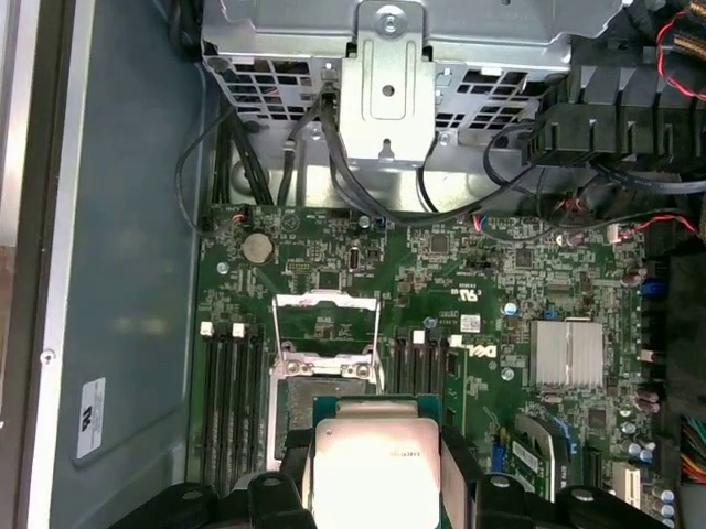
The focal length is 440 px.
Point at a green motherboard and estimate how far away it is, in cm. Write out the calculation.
Pixel: (474, 305)
Edge pixels: (194, 348), (638, 354)
Size in the image = √((638 − 194)² + (354 − 348)²) = 444 px
Physical size ≈ 29.8 cm
Distance from the camera = focal length × physical size ÷ size in the image = 440 × 29.8 ÷ 444 = 29.5 cm
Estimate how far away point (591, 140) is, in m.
0.227
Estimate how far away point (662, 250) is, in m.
0.282
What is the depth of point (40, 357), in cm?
14.4
